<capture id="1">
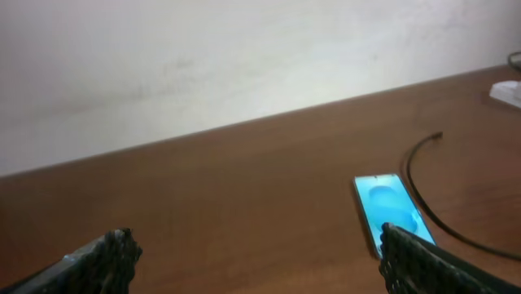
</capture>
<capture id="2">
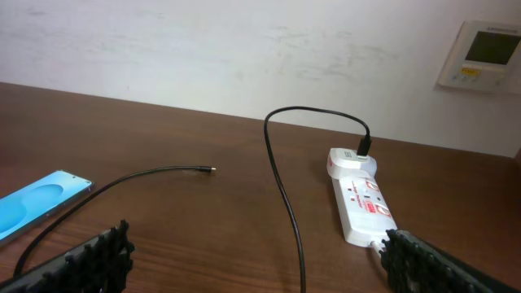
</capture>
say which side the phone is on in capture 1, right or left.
right
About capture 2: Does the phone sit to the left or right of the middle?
left
